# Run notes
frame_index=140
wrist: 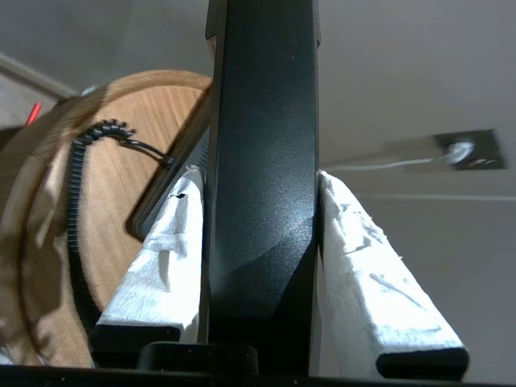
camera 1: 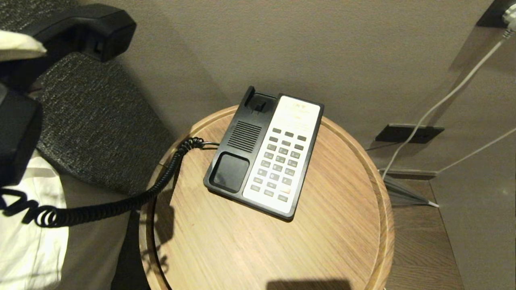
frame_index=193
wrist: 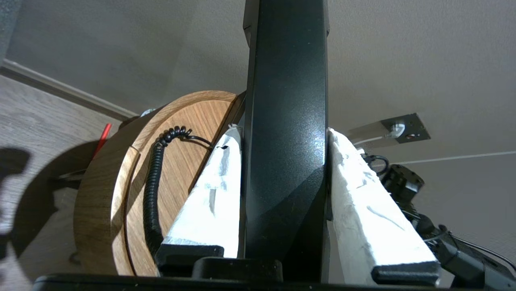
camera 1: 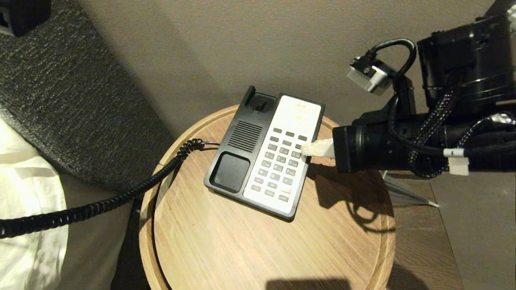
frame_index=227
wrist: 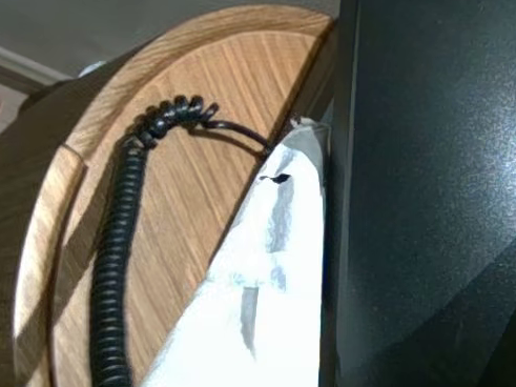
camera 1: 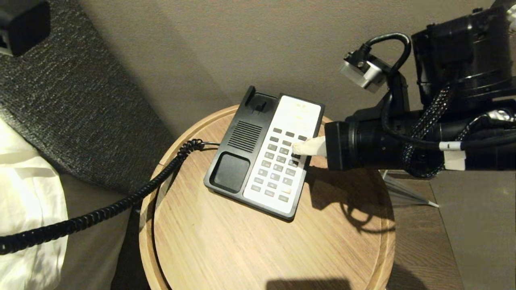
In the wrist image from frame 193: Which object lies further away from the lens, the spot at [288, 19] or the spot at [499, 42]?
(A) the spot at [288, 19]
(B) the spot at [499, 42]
(B) the spot at [499, 42]
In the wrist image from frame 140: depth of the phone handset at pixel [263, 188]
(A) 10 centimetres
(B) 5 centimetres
(A) 10 centimetres
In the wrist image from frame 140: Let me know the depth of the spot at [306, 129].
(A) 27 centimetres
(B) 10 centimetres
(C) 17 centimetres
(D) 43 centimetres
(B) 10 centimetres
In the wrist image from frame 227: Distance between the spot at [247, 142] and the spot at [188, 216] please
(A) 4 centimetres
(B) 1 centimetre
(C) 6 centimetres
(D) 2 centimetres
(C) 6 centimetres
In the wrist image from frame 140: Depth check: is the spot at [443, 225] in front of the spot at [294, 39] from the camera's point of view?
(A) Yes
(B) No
(B) No
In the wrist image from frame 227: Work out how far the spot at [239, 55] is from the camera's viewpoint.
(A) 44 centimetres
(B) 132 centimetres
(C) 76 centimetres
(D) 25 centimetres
(A) 44 centimetres
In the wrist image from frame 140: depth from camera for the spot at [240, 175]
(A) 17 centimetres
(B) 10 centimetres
(B) 10 centimetres
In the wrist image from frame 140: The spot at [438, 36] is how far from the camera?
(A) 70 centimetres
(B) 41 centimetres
(B) 41 centimetres
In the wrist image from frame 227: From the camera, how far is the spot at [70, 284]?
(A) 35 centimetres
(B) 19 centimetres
(A) 35 centimetres
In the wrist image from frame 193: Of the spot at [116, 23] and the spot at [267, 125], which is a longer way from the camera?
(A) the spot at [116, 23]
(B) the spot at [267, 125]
(A) the spot at [116, 23]
